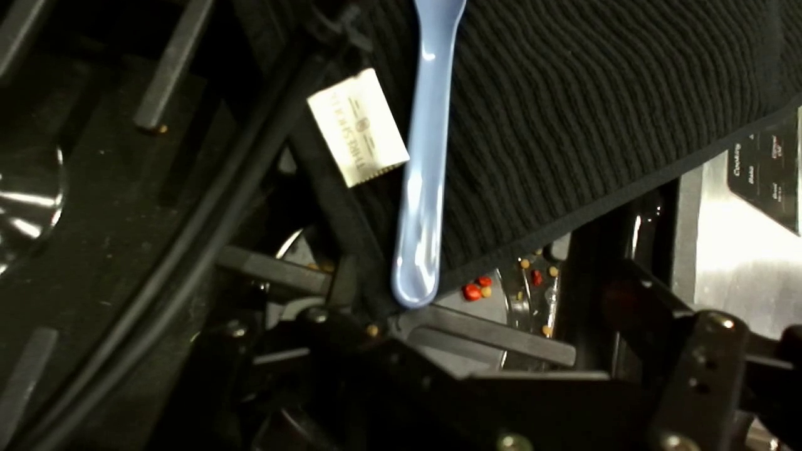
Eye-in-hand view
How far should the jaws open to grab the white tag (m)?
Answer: 0.029m
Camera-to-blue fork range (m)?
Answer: 0.185m
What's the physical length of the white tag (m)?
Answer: 0.042m
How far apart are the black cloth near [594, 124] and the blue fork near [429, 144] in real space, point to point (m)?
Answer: 0.079m
